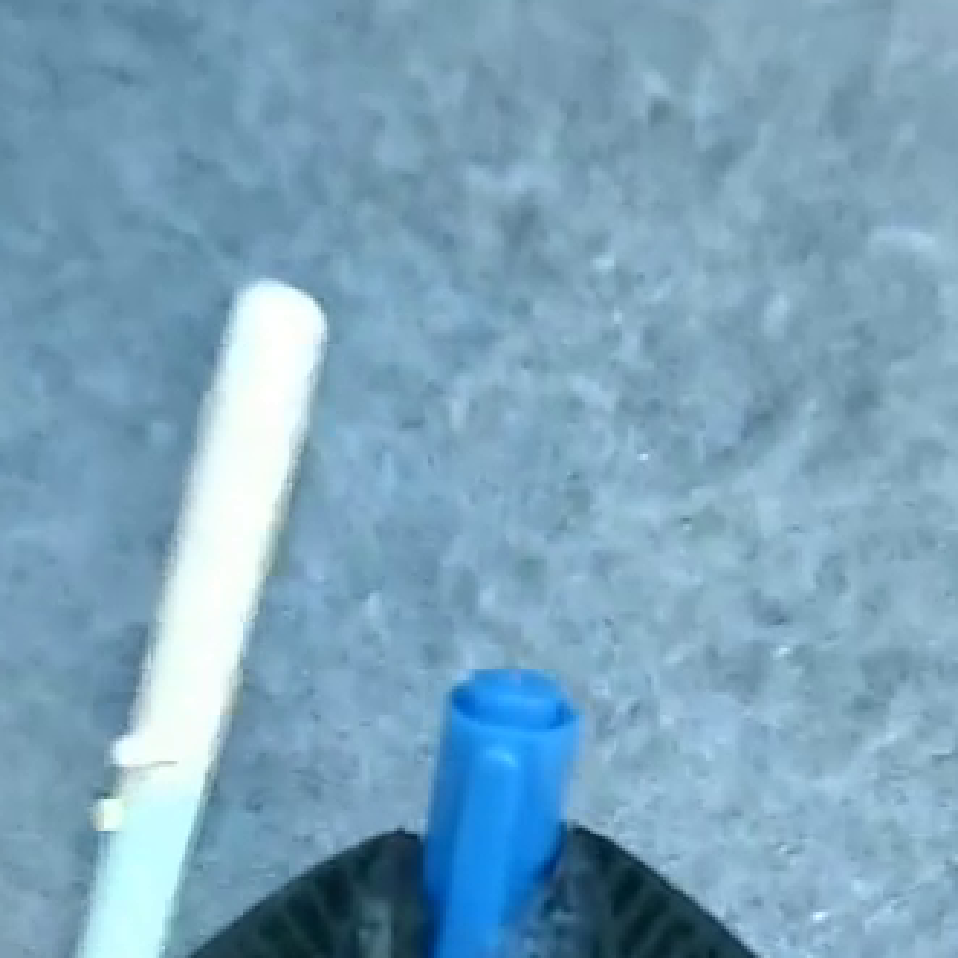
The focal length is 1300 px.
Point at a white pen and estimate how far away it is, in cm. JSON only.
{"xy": [253, 418], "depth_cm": 17.3}
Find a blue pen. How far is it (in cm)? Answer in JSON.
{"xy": [510, 725], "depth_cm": 11.7}
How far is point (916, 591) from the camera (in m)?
0.187
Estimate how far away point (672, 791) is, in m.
0.199
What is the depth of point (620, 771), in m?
0.199
